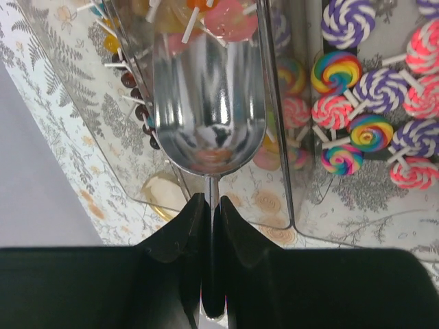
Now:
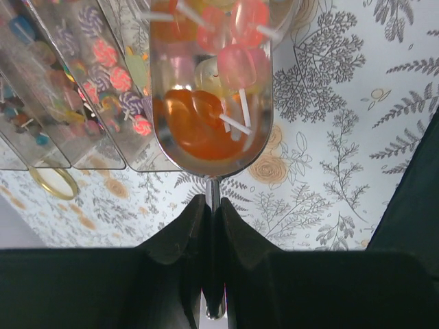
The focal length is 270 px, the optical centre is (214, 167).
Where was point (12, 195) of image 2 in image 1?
[92, 202]
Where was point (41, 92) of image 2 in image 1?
hidden
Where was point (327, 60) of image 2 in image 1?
out of view
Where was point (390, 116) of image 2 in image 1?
out of view
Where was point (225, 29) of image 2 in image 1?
out of view
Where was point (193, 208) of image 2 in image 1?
on the gripper
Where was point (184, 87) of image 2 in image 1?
out of view
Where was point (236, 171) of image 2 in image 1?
moved
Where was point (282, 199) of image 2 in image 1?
out of view
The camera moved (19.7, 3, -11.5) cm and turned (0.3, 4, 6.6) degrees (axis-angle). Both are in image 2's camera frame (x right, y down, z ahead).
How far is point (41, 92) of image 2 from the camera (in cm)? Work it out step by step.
In image 1: hidden, so can't triangulate
Depth by eye ≈ 31.5 cm
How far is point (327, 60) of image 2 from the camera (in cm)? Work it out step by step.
In image 1: out of view, so can't triangulate
Depth by eye ≈ 18.6 cm
